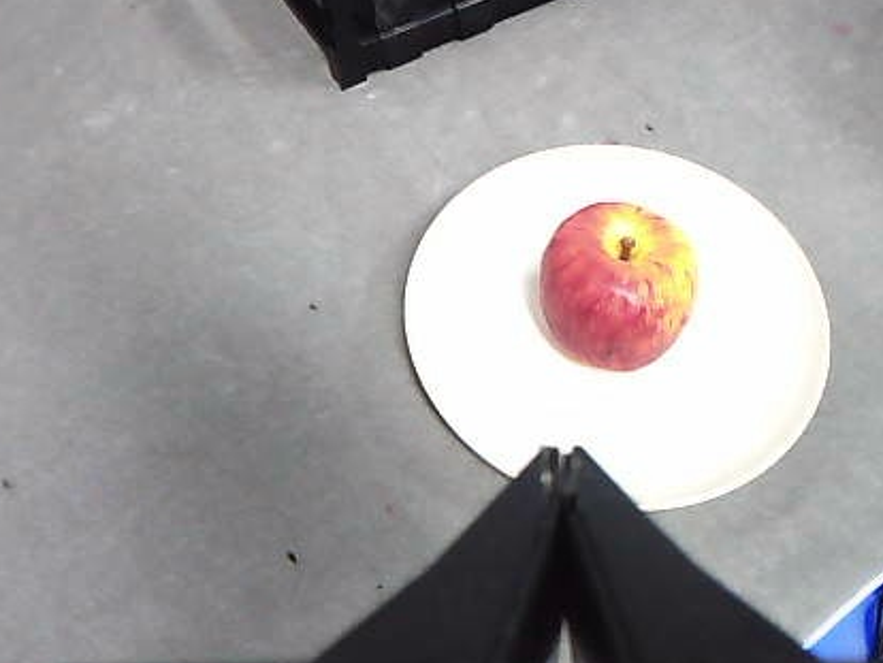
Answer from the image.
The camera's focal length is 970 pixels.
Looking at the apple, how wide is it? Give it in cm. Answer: 7.4 cm
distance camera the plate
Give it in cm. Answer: 45.4 cm
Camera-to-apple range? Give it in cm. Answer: 43.2 cm
